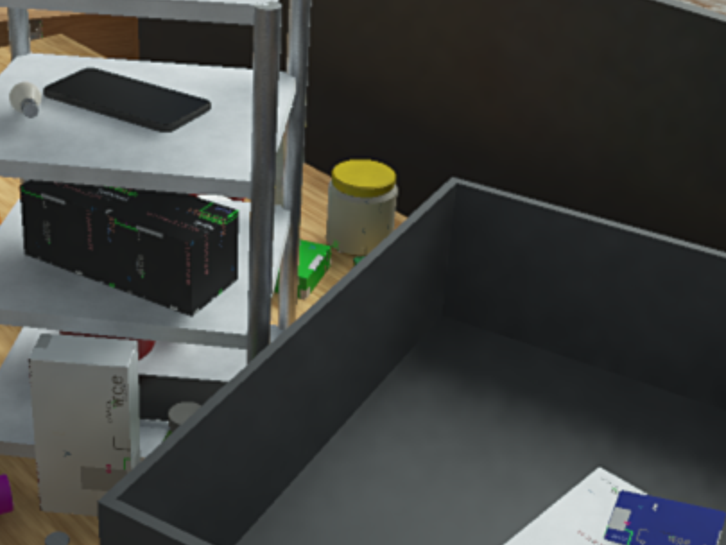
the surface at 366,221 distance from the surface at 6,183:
0.50 metres
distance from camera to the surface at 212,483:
0.95 metres
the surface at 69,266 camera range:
1.08 metres
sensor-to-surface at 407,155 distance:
1.77 metres
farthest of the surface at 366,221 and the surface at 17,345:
the surface at 366,221
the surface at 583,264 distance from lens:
1.25 metres
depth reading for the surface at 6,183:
1.57 metres
